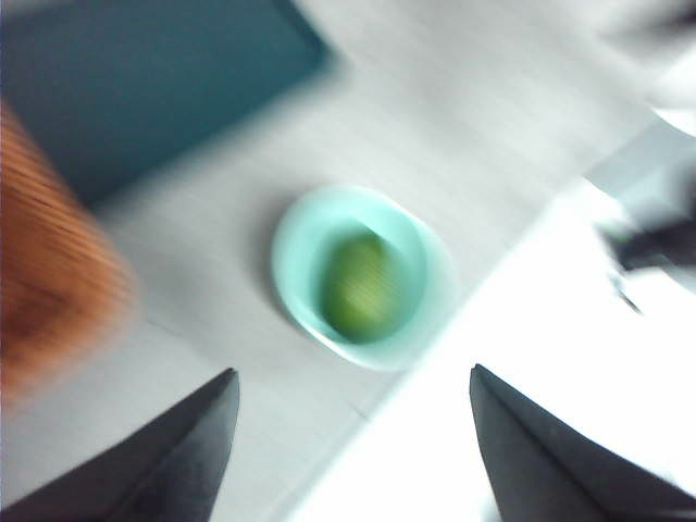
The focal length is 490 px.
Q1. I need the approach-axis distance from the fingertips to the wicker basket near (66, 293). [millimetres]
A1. 162 millimetres

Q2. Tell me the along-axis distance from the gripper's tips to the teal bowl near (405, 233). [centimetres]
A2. 26.1 centimetres

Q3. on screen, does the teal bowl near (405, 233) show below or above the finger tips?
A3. above

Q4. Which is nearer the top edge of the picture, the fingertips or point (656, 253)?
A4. point (656, 253)

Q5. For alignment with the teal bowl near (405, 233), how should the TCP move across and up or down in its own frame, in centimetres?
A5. 3.7 centimetres right and 4.2 centimetres down

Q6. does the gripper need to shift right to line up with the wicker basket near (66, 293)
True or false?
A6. false

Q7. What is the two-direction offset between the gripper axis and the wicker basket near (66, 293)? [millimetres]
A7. 171 millimetres left and 48 millimetres down

